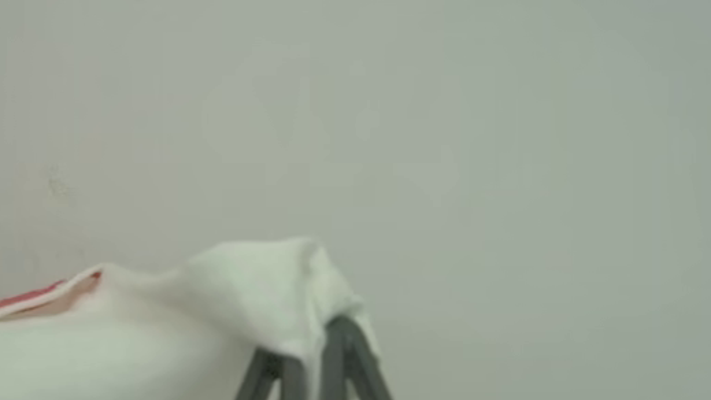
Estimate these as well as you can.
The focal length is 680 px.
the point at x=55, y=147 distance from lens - 286 millimetres
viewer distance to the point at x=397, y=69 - 277 millimetres
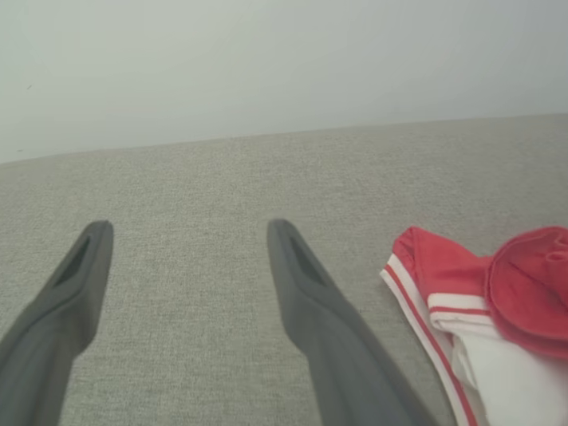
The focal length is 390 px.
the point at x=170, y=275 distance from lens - 253 millimetres
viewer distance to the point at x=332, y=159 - 383 millimetres
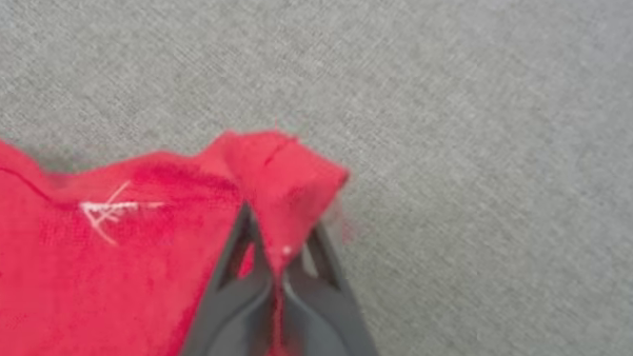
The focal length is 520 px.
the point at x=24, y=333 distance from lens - 152 millimetres
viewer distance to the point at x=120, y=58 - 194 millimetres
